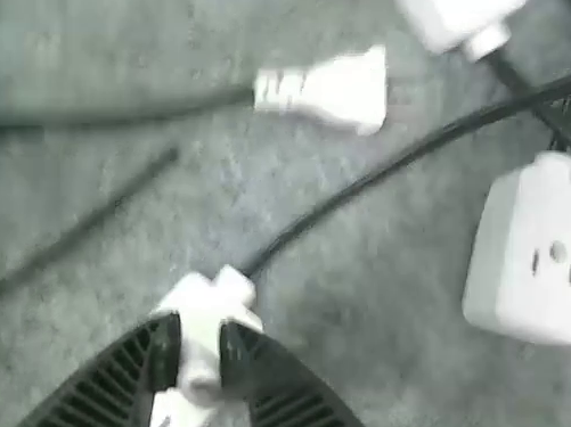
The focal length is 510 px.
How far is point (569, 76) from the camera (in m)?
0.16
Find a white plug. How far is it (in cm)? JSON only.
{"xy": [342, 90], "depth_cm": 15.2}
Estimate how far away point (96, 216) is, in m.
0.15
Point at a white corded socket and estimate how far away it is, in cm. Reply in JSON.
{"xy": [527, 289], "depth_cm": 14.9}
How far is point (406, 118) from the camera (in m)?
0.15
